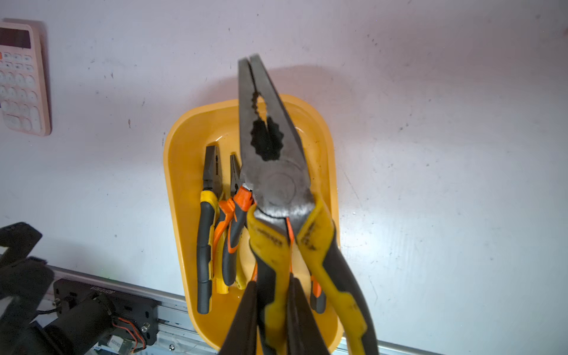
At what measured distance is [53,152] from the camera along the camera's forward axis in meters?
0.307

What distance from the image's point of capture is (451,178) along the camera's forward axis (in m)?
0.206

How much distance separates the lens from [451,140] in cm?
20.0

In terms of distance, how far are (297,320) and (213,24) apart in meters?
0.281

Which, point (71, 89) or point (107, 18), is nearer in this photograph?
point (107, 18)

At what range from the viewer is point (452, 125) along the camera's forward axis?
0.198 meters

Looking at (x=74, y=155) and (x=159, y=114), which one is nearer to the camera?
(x=159, y=114)

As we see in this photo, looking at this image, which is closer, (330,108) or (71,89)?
(330,108)

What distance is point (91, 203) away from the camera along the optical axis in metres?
0.307

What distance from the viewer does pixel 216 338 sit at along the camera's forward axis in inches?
8.70

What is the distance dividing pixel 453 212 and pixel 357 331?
0.682ft

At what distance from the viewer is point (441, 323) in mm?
231

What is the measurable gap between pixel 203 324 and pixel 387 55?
1.101ft

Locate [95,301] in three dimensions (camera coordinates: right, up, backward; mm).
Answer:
(-280, -180, -308)

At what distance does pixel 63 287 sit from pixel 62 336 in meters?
0.094

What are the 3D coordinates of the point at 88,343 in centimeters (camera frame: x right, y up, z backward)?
(-26.8, -22.1, -28.4)

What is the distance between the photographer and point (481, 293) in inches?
8.59

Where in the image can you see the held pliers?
(277, 172)

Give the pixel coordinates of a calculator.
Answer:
(21,80)
